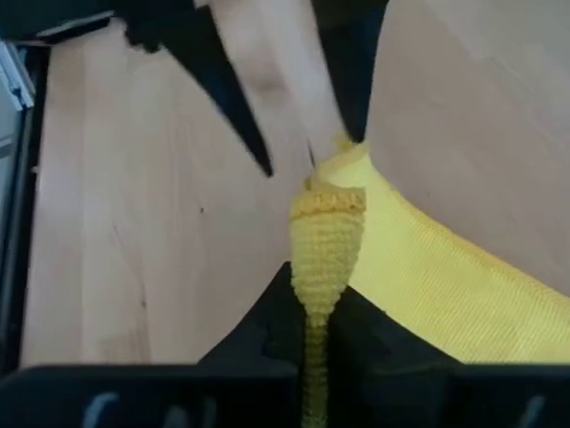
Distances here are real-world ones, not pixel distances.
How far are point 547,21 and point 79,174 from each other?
404mm

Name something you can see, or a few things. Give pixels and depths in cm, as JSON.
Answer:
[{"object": "yellow towel", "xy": [323, 233], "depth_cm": 8.3}]

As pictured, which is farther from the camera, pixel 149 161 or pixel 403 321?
pixel 149 161

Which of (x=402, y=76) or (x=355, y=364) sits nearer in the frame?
(x=355, y=364)

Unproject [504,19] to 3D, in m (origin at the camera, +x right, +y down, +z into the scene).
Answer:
(0.178, -0.157, 0.320)

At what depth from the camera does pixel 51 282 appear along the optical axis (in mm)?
284

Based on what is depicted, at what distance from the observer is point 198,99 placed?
0.348m

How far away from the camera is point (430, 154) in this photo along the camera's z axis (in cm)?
27.3

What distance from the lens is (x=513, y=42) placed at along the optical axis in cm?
30.6

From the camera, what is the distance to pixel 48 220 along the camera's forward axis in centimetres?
31.4

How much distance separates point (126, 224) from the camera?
0.296 m

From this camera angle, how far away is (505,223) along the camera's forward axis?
239 millimetres

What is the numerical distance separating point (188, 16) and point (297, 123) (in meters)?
0.181

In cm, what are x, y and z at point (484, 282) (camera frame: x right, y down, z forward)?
(11.0, 3.8, 21.9)

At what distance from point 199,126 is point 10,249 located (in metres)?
0.184

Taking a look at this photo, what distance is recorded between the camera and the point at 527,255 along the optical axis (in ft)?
0.746

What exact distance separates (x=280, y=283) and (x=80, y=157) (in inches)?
12.55

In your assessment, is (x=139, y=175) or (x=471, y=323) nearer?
(x=471, y=323)
